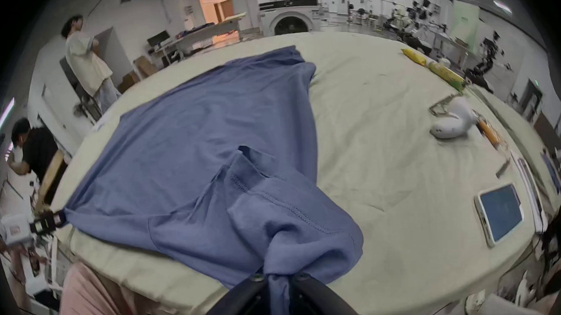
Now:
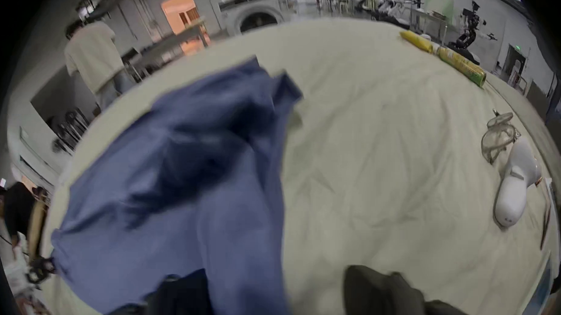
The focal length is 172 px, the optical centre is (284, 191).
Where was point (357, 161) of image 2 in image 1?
[343, 97]
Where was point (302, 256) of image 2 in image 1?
[315, 118]
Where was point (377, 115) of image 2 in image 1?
[358, 85]
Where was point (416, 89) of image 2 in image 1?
[389, 79]
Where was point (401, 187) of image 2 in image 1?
[363, 106]
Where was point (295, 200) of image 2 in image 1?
[314, 105]
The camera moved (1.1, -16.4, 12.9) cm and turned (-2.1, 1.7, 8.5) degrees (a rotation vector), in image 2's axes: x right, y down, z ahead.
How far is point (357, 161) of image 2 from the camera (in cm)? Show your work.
Same point in image 1: (343, 97)
Lens distortion: too large to triangulate
Depth by eye ≈ 13.0 cm
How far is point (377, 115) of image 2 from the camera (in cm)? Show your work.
Same point in image 1: (358, 85)
Lens distortion: too large to triangulate
Depth by eye ≈ 15.0 cm
